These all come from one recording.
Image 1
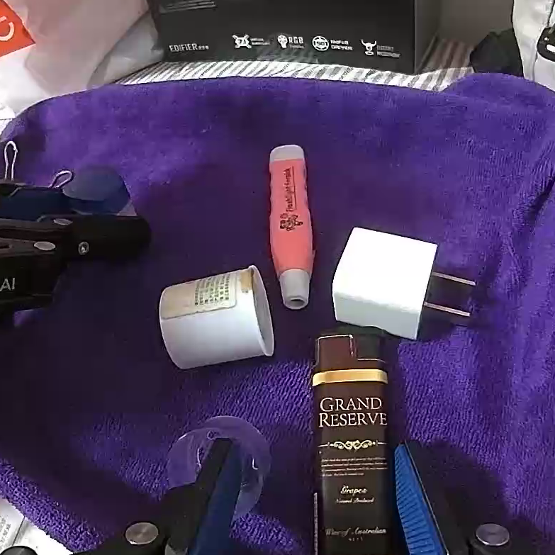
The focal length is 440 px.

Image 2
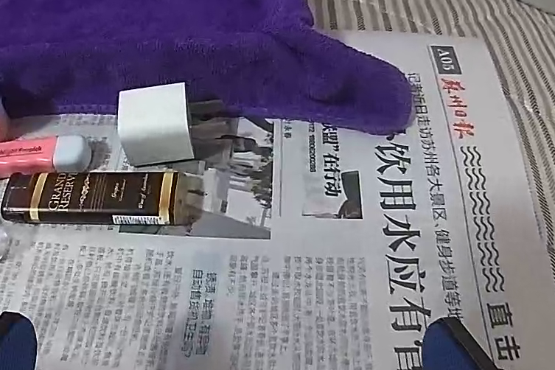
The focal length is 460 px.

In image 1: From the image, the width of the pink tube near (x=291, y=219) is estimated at 1.7 cm.
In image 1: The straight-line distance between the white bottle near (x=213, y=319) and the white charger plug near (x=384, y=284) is 5.2 cm.
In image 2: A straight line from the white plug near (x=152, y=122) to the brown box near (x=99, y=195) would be 3.6 cm long.
